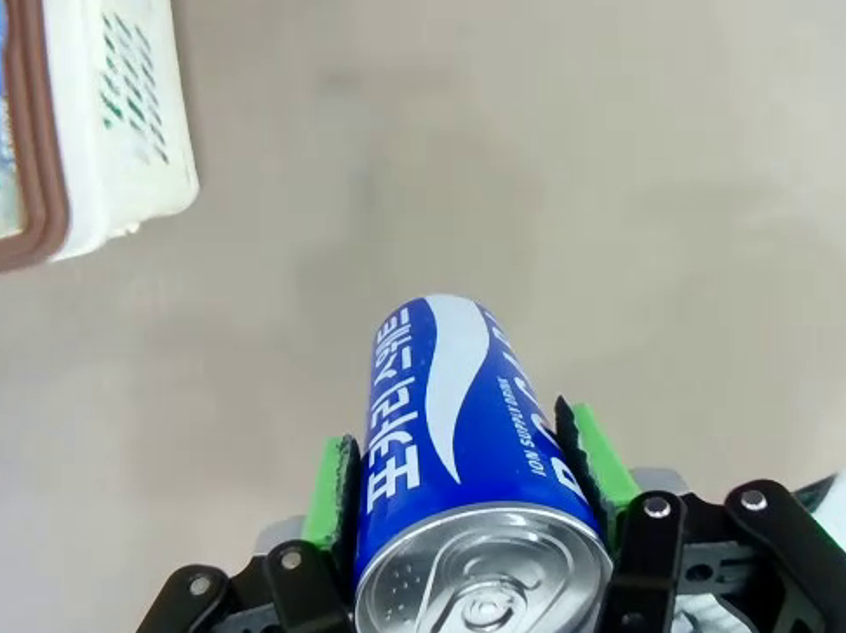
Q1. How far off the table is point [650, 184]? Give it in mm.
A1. 0 mm.

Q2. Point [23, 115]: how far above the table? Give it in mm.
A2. 203 mm.

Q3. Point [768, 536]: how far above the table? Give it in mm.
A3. 325 mm.

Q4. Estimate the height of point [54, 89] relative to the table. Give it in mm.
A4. 194 mm.

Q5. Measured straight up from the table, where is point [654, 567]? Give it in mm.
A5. 328 mm.

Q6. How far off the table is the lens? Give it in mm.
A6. 398 mm.

